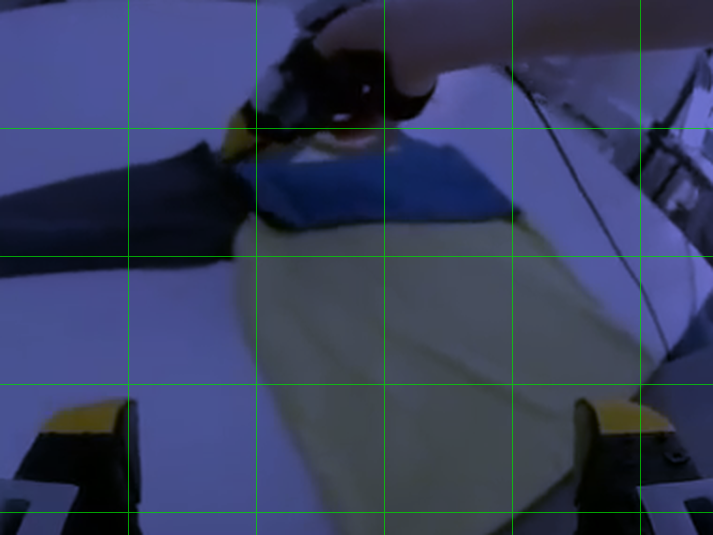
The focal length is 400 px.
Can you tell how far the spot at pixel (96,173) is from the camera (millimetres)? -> roughly 300 millimetres
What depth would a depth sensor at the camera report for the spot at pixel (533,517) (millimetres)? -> roughly 217 millimetres
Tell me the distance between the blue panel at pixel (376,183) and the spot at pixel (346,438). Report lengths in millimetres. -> roughly 269 millimetres
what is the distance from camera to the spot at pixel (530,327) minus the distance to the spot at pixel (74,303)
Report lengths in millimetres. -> roughly 110 millimetres
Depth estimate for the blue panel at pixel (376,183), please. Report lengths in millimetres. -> roughly 409 millimetres
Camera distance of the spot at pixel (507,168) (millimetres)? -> roughly 556 millimetres
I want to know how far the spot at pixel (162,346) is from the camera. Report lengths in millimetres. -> roughly 224 millimetres
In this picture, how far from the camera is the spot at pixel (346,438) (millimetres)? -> roughly 219 millimetres
